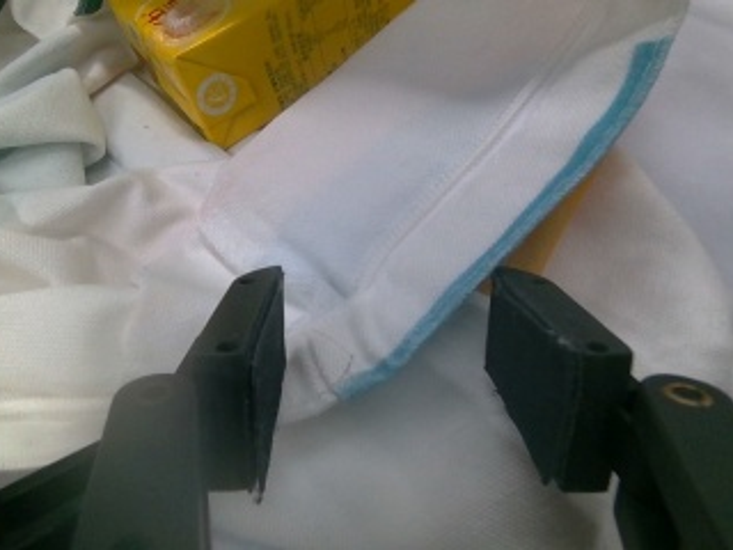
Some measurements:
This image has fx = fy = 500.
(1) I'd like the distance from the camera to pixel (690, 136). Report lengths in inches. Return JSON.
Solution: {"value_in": 6.6}
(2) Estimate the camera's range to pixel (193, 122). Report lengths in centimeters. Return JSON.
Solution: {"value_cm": 17.7}
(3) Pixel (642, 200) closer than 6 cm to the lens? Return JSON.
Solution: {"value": false}
